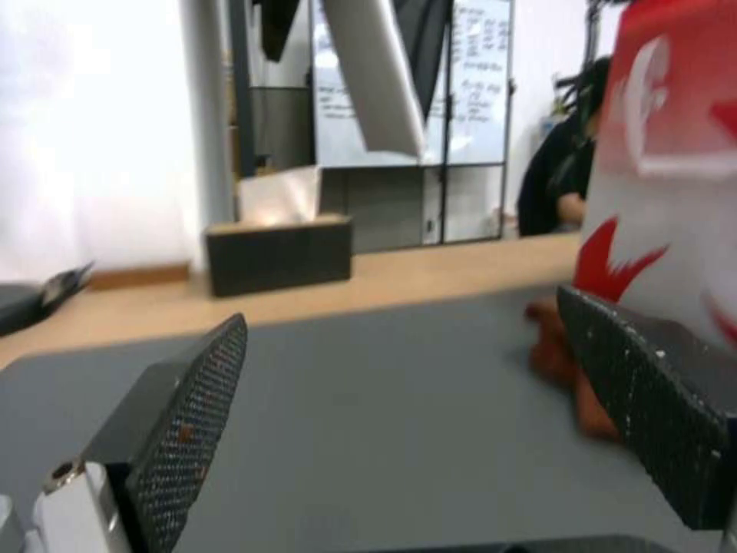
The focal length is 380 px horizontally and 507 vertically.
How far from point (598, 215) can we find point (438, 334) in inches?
10.54

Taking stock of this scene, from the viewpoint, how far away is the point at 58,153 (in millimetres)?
586

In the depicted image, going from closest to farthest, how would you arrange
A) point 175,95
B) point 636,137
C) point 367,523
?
point 367,523, point 636,137, point 175,95

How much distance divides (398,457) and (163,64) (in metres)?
0.605

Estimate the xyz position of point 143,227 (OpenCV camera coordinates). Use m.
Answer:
(-0.391, -0.067, 0.640)

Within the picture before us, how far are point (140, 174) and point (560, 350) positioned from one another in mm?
655

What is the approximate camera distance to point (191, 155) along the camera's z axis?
645mm

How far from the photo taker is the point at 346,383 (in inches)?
13.39

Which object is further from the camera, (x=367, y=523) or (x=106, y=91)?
(x=106, y=91)

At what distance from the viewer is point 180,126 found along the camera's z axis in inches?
24.59

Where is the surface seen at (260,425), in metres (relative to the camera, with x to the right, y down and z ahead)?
(-0.084, 0.086, 0.290)

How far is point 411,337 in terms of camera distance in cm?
41.7

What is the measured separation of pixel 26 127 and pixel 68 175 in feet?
0.235

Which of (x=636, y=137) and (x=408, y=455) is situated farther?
(x=636, y=137)

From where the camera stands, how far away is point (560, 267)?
2.129ft

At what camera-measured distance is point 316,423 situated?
0.294 m

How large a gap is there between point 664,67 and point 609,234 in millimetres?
156

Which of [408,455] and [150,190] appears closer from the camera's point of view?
[408,455]

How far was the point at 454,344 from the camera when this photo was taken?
1.345ft

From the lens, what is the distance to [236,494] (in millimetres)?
239

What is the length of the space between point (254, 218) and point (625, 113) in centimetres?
52.0

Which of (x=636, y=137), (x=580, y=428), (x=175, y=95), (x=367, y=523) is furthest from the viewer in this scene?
(x=175, y=95)

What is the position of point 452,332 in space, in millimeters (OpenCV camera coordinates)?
(98, 47, 433)
